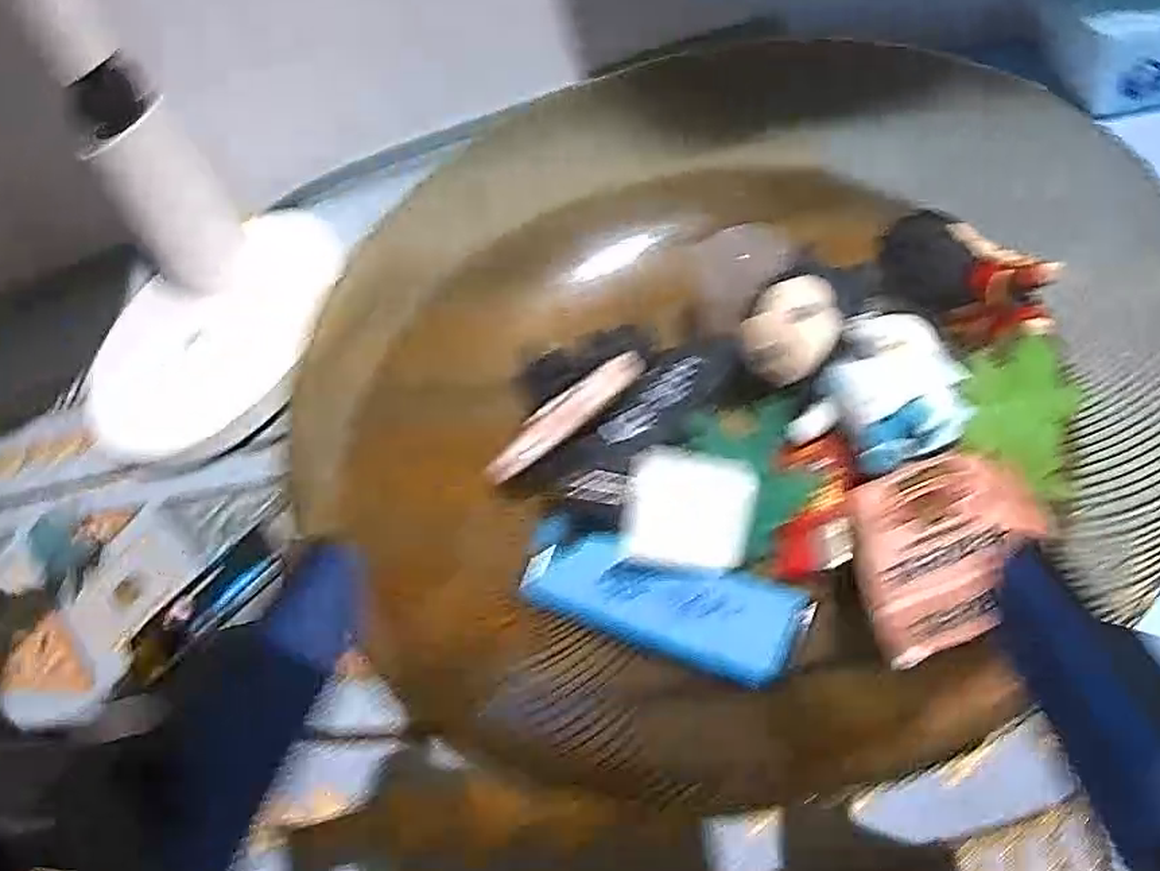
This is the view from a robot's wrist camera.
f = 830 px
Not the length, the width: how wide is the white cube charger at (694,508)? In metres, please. 0.033 metres
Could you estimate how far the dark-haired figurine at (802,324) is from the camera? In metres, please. 0.241 metres
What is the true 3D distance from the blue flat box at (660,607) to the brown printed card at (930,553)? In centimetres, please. 7.2 centimetres
